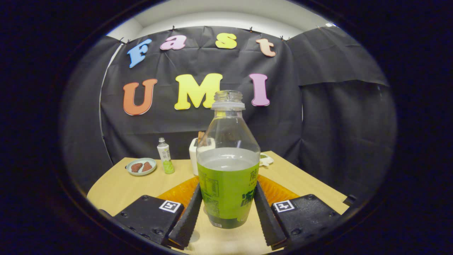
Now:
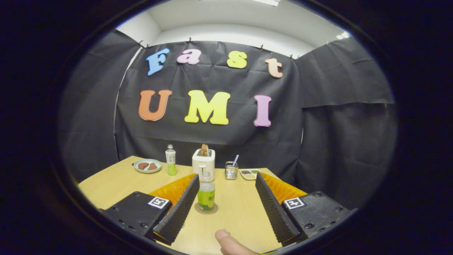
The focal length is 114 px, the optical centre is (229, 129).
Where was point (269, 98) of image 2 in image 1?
[264, 76]
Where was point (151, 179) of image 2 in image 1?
[148, 181]
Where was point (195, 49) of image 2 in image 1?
[179, 35]
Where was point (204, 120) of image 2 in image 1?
[196, 105]
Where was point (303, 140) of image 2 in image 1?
[304, 118]
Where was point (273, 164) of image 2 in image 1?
[276, 146]
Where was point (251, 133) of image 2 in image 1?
[249, 115]
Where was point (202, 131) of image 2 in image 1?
[196, 117]
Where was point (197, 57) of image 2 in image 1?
[182, 42]
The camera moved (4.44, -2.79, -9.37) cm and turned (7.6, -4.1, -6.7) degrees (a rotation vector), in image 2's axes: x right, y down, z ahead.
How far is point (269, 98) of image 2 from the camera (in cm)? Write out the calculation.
Match in image 1: (264, 76)
Lens distortion: too large to triangulate
Estimated depth ≈ 94.4 cm
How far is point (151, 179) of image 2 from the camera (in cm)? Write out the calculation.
Match in image 1: (148, 181)
Lens distortion: too large to triangulate
Estimated depth ≈ 47.7 cm
